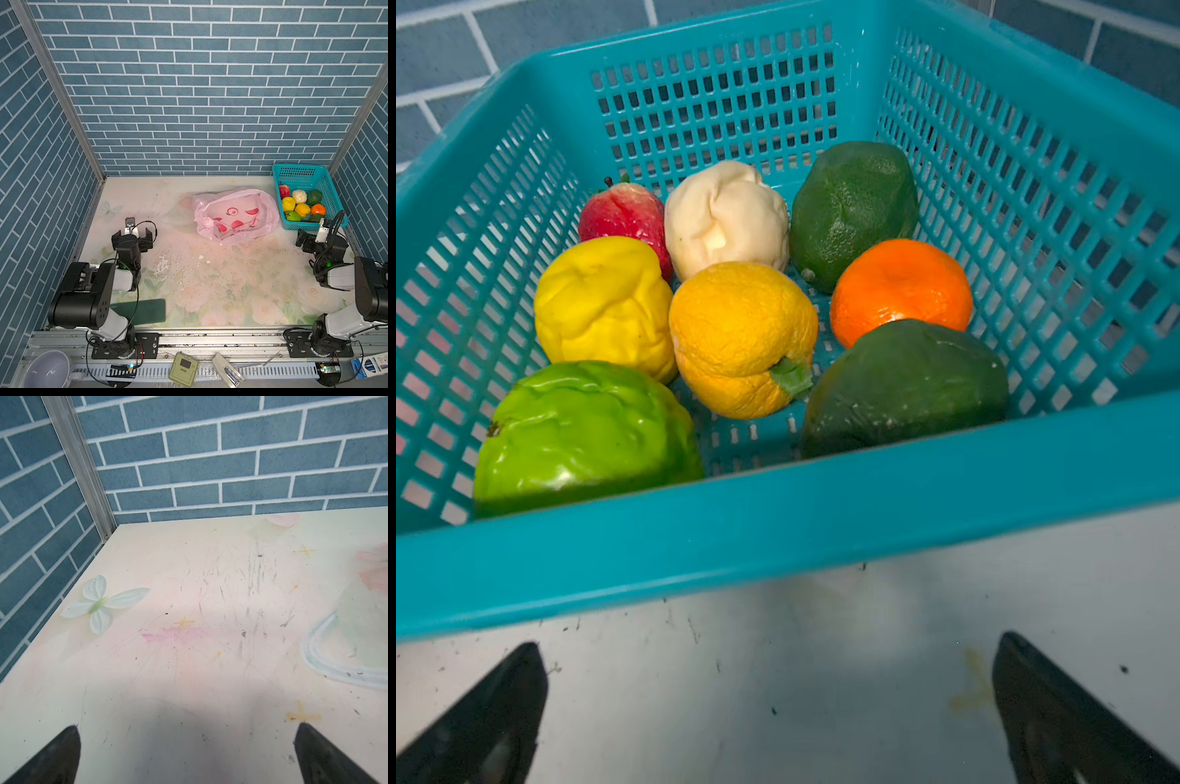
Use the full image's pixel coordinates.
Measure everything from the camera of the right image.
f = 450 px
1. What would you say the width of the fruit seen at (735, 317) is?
58 millimeters
